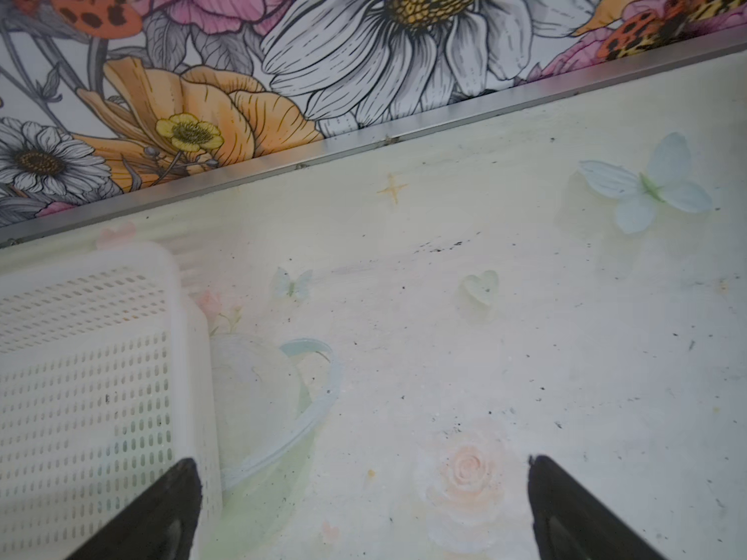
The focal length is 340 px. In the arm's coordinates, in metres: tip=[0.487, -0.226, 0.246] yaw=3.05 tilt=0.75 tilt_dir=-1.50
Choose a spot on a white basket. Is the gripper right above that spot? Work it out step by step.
White basket: at (57, 378)
Spot straight below the gripper: (398, 415)
Error right in the image: about -0.374 m
Error up in the image: about 0.035 m
Image right, in the arm's axes = (cos(yaw), sin(yaw)) = (cos(3.05), sin(3.05)) = (-0.996, 0.091)
Image up, in the arm's axes = (-sin(yaw), cos(yaw)) = (-0.091, -0.996)
Move = error right * image right + error up * image up = -0.374 * (-0.996, 0.091) + 0.035 * (-0.091, -0.996) = (0.369, -0.069) m
New position = tip + move = (0.487, -0.226) + (0.369, -0.069) = (0.856, -0.295) m
Distance to move = sqrt(0.369^2 + (-0.069)^2) = 0.375 m
Lined up (within 0.02 m)? 0.375 >= 0.02, so no
